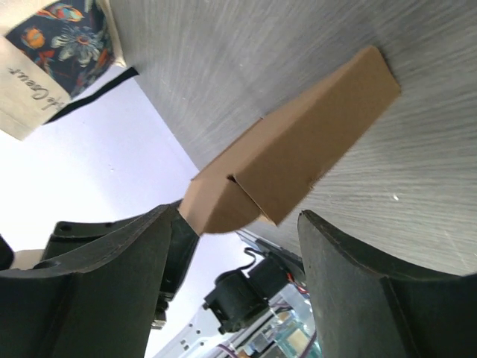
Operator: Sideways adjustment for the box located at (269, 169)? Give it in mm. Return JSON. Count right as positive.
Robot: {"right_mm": 14}
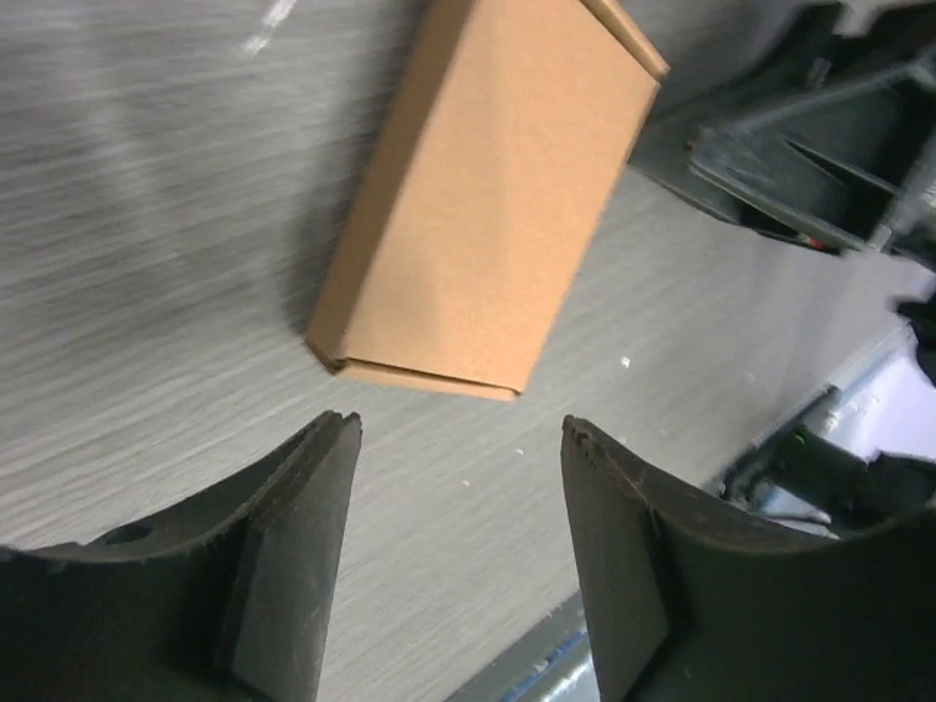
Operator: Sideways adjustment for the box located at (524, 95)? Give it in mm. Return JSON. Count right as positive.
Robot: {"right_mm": 20}
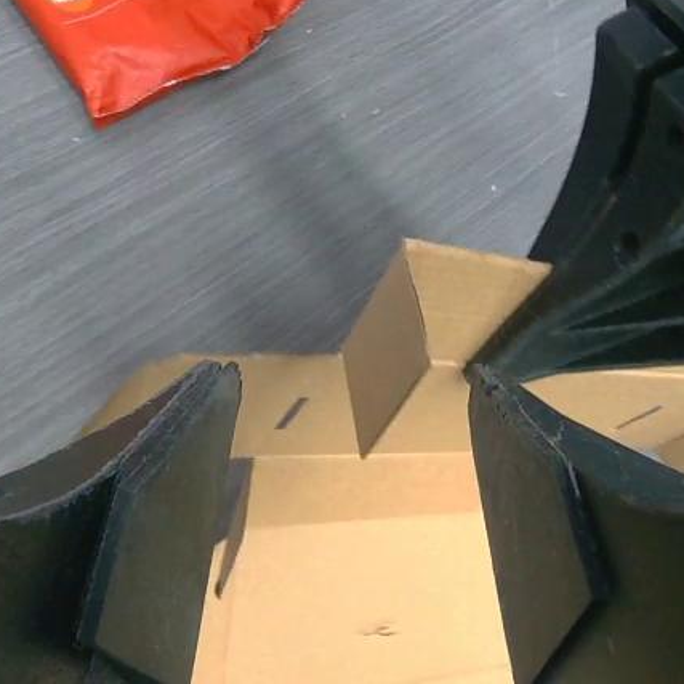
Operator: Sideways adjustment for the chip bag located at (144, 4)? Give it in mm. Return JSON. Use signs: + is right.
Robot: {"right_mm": -113}
